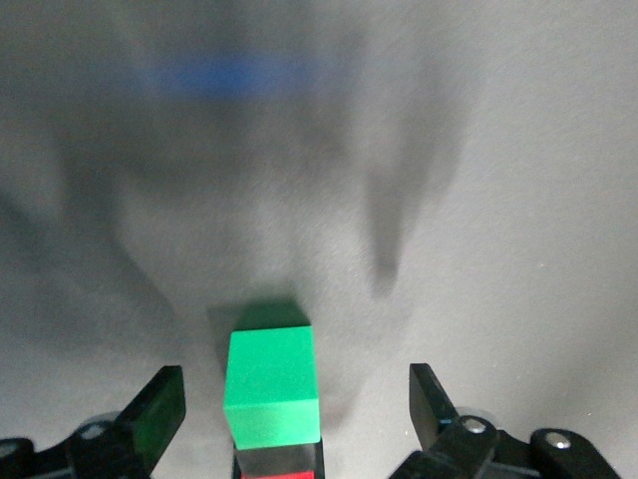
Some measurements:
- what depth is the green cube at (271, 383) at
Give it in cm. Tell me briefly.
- The green cube at (271, 383) is at a depth of 14.1 cm.
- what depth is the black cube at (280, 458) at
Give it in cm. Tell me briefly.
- The black cube at (280, 458) is at a depth of 17.1 cm.
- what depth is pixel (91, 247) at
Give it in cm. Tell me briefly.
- Pixel (91, 247) is at a depth of 13.2 cm.
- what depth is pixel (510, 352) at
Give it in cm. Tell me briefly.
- Pixel (510, 352) is at a depth of 20.4 cm.
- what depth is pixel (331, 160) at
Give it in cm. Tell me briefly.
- Pixel (331, 160) is at a depth of 12.1 cm.
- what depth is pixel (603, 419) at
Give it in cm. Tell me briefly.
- Pixel (603, 419) is at a depth of 27.3 cm.
